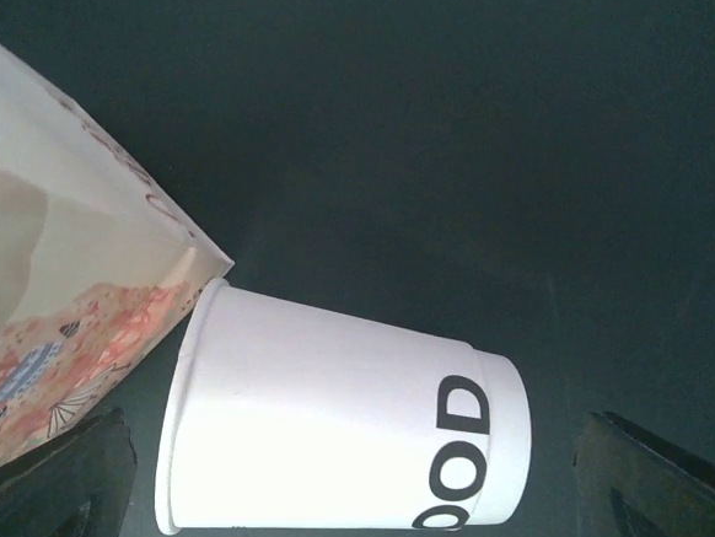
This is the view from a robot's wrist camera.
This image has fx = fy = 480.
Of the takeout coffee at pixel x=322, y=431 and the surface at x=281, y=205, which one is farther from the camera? The surface at x=281, y=205 is the more distant one.
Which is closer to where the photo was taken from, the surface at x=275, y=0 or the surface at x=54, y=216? The surface at x=54, y=216, by the look of it.
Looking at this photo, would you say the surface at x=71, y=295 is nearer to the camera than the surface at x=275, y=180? yes
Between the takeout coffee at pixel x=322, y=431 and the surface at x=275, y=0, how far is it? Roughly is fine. That's roughly 8 inches.
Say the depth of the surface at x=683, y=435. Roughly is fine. Estimated at 8 inches.
